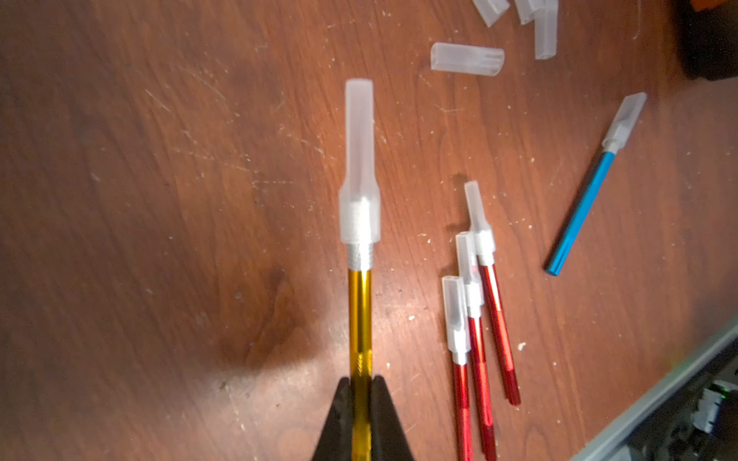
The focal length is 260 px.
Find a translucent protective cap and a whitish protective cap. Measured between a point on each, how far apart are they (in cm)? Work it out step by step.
Translucent protective cap: pixel (454, 303), depth ≈ 15.1 cm
Whitish protective cap: pixel (452, 58), depth ≈ 14.5 cm
Gap across the image ≈ 13.0 cm
Depth gap = 15.1 - 14.5 = 0.6 cm
Straight-line distance = sqrt(gap across the image^2 + depth gap^2) = sqrt(13.0^2 + 0.6^2) = 13.0 cm
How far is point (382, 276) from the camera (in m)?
0.143
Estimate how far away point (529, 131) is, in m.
0.172
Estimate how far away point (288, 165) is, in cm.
12.5
